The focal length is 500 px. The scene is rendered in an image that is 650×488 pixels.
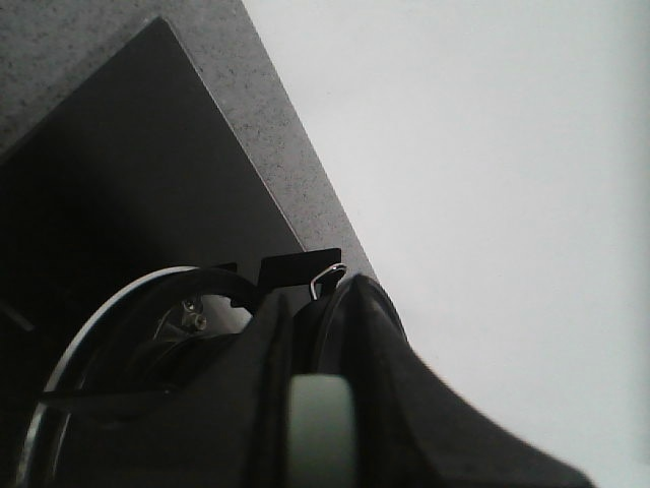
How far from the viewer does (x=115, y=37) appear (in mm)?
247

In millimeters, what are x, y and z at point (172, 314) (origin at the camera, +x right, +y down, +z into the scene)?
(-69, 42, 225)

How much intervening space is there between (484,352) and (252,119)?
0.408 m

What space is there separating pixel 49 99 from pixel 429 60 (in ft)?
0.835

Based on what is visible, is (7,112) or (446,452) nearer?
(446,452)

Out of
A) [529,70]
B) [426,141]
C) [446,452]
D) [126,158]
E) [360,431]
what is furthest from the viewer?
[426,141]

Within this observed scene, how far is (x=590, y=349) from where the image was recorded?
1.795 ft

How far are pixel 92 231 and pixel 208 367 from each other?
0.151 metres

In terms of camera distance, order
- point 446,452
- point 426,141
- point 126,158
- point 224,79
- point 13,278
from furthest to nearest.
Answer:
point 426,141 > point 224,79 > point 126,158 > point 13,278 > point 446,452

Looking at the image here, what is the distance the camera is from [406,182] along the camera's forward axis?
0.445 meters

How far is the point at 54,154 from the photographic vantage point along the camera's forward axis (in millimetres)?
202

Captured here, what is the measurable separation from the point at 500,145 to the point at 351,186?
0.134 m

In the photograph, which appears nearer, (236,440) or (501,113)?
(236,440)

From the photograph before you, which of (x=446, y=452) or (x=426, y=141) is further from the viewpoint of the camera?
(x=426, y=141)

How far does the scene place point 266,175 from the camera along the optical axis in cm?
35.8

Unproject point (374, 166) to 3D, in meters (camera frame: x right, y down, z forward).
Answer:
(0.043, -0.049, 0.441)

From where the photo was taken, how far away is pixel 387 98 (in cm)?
39.2

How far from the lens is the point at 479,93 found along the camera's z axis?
1.222 ft

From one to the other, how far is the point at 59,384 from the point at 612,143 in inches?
15.24

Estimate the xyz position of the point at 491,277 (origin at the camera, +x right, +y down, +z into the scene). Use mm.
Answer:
(167, 56, 504)

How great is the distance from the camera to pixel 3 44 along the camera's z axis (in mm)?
191

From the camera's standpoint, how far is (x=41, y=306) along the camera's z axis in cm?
18.5

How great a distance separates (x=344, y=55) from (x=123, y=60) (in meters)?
0.178
